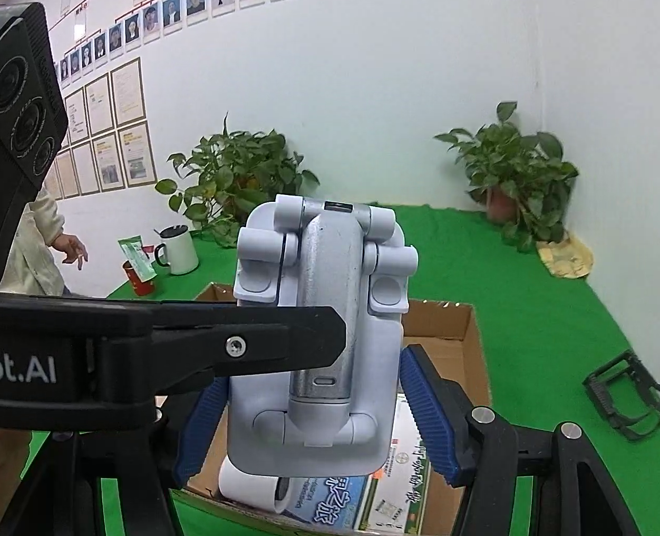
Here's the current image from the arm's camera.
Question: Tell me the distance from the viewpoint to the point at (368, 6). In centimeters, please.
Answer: The distance from the camera to the point at (368, 6) is 86.8 centimeters.

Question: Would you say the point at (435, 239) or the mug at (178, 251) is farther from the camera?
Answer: Comparing how far the point at (435, 239) and the mug at (178, 251) are from the camera, the farther is the point at (435, 239).

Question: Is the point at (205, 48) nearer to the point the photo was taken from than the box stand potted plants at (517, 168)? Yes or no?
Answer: No.

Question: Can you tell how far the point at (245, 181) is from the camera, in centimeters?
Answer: Looking through the camera, the point at (245, 181) is about 102.2 centimeters away.

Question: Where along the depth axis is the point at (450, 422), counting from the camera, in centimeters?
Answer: From the lens, the point at (450, 422) is about 7.5 centimeters away.

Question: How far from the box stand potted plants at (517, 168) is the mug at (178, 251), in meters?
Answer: distance from the mug at (178, 251) to the box stand potted plants at (517, 168) is roughly 0.958 meters

